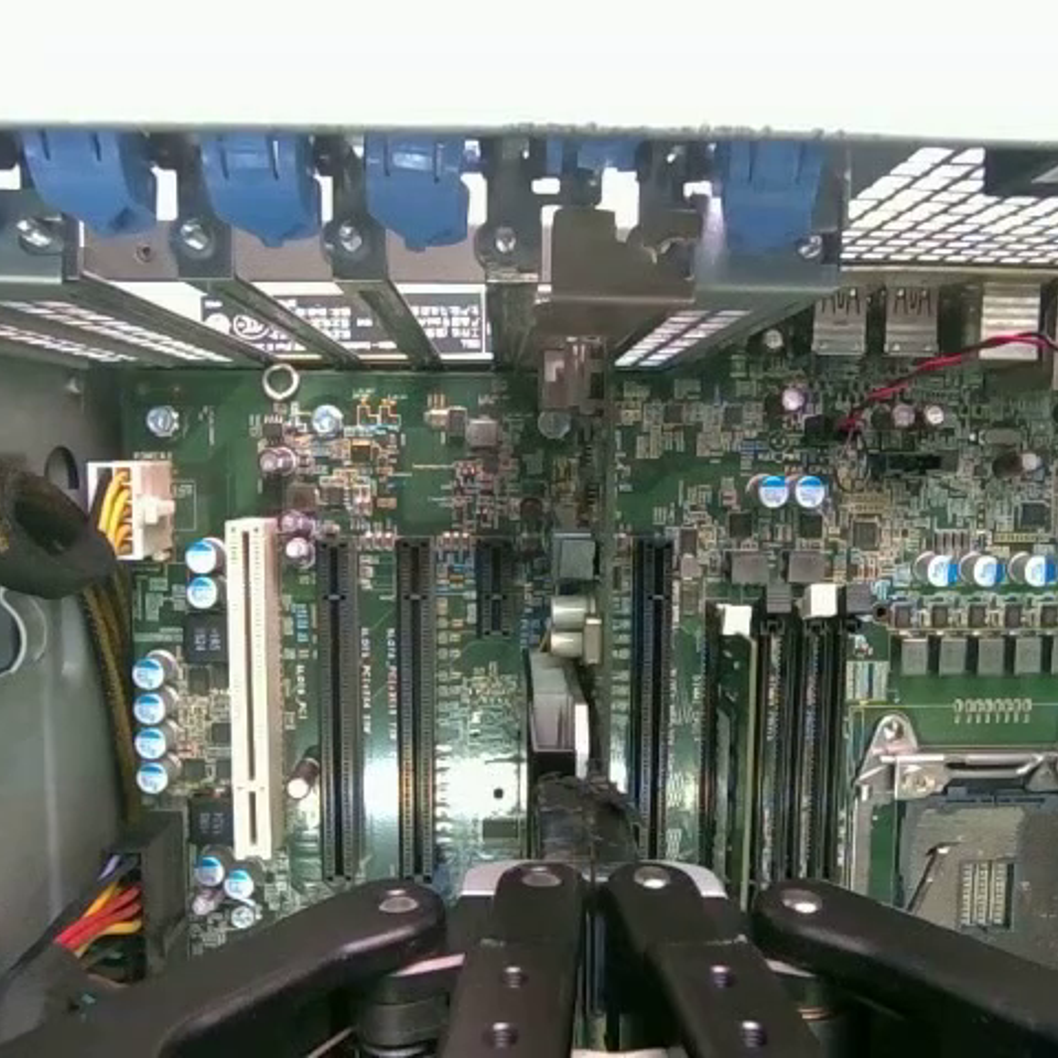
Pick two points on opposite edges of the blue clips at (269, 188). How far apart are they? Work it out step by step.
Physical size ≈ 1.2 cm
Opposite edges: (210, 194), (315, 184)
Apparent size = sqrt((315 - 210)^2 + (194 - 184)^2) = 105 px
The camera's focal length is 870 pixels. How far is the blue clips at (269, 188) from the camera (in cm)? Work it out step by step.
Depth = focal length * physical size / apparent size = 870 * 1.2 / 105 = 9.9 cm
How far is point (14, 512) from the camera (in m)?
0.166
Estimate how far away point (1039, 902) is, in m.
0.239
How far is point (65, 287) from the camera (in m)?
0.117
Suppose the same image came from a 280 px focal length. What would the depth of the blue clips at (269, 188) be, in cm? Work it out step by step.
Depth = focal length * physical size / apparent size = 280 * 1.2 / 105 = 3.2 cm
